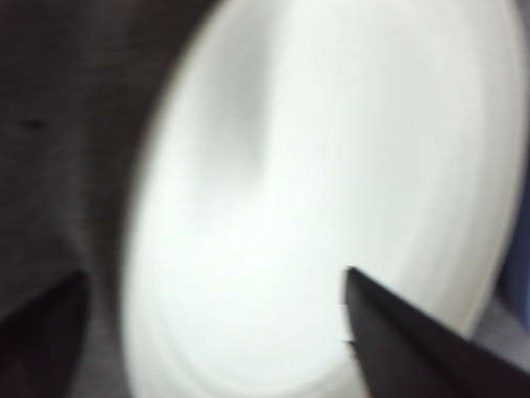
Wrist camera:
Q: Give me the side offset to the white plate @ (345,148), measured from the fingertips.
A: For the white plate @ (345,148): 4.8 cm right.
Q: Where does the white plate @ (345,148) lie vertically with respect to the gripper's line of approach, according to the wrist camera?
A: Around 1.5 cm up, I think.
